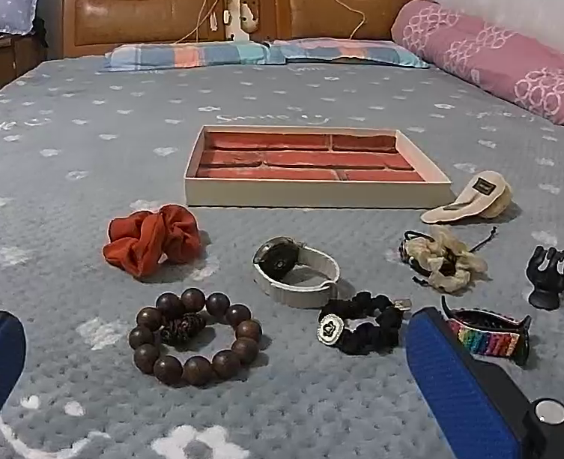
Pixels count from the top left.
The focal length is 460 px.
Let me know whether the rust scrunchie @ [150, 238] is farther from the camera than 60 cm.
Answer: No
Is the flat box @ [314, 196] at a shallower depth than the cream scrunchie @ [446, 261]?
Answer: No
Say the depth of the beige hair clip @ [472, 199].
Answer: Approximately 53.5 cm
